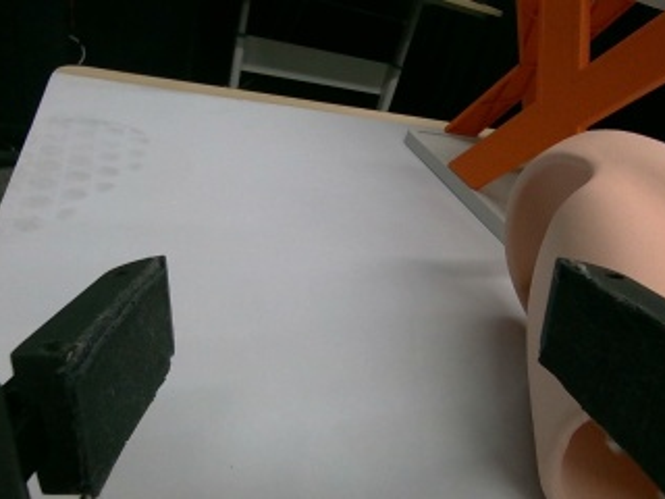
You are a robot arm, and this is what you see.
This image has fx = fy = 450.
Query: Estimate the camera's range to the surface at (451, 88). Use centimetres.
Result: Seen from the camera, the surface at (451, 88) lies at a depth of 236.5 centimetres.
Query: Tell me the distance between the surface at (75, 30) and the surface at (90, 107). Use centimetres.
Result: The Euclidean distance from the surface at (75, 30) to the surface at (90, 107) measures 163.8 centimetres.
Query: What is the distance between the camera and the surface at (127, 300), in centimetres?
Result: The camera is separated from the surface at (127, 300) by 7.5 centimetres.
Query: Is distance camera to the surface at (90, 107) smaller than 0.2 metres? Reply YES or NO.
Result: NO
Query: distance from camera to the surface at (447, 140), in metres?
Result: The camera is separated from the surface at (447, 140) by 0.422 metres.
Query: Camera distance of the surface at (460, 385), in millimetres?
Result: Looking through the camera, the surface at (460, 385) is about 194 millimetres away.
